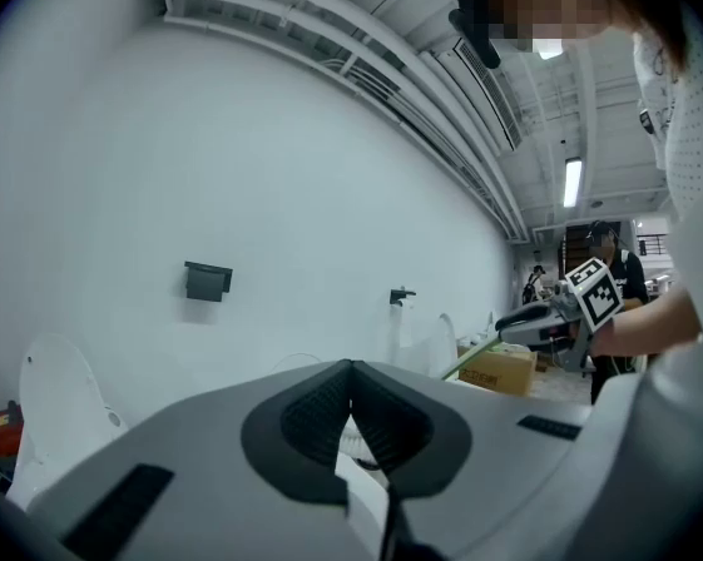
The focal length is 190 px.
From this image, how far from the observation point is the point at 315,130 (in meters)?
0.903

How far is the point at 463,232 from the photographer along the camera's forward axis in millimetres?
2029

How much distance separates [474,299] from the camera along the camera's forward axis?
7.380 ft

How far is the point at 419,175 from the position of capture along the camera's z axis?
1504mm

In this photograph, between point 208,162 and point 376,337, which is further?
point 376,337

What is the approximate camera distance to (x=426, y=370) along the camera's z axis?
5.182 feet

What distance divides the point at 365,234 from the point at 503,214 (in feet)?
10.786

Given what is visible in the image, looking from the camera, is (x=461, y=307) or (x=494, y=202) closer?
(x=461, y=307)

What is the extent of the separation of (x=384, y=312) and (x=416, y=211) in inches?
34.54

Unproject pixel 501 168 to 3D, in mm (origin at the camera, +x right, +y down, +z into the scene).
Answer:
(2198, -1599, 2062)

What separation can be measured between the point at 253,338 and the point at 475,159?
8.092 ft

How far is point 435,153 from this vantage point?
60.59 inches

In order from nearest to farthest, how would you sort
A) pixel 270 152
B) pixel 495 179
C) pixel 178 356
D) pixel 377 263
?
pixel 178 356
pixel 270 152
pixel 377 263
pixel 495 179

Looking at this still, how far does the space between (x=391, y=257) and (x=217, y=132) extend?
4.026 feet

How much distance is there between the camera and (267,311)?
804 mm

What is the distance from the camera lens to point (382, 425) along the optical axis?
77 mm

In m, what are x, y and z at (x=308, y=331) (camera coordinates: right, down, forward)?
(-0.213, 0.257, 0.924)

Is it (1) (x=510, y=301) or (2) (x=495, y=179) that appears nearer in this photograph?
(2) (x=495, y=179)

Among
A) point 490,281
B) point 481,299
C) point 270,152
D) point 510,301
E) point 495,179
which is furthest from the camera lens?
point 510,301

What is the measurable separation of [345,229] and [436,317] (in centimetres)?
119.2

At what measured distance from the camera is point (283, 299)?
84.8 cm

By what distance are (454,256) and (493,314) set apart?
178.0 cm

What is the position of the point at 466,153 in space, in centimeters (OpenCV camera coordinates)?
(117.2, -126.8, 150.5)
